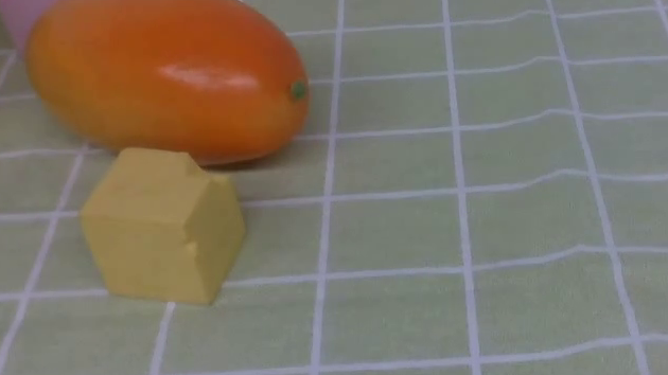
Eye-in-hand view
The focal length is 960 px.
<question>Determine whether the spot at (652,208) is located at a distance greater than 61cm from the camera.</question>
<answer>no</answer>
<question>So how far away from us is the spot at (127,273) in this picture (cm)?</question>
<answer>31.0cm</answer>
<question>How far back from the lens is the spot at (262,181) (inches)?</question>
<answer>14.0in</answer>
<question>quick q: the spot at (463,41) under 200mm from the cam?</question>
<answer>no</answer>
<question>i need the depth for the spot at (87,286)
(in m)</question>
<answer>0.324m</answer>
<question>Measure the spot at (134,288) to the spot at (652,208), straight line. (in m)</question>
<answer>0.172m</answer>
